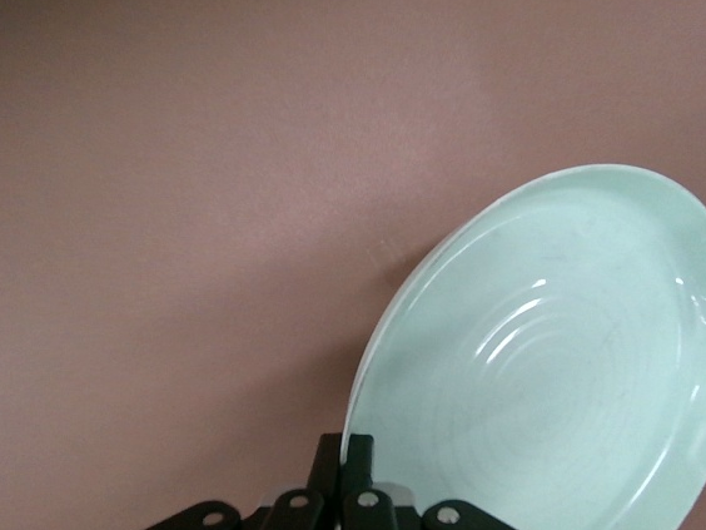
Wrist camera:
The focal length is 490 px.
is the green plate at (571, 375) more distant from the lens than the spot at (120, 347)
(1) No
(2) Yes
1
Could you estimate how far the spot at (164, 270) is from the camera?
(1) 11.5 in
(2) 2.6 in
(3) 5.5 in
1
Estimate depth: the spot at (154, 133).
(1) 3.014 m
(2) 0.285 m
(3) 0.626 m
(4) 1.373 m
2
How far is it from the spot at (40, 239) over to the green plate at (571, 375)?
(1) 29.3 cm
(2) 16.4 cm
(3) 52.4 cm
1
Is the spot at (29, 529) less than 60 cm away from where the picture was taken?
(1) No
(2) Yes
2
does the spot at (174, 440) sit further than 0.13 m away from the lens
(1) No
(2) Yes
2
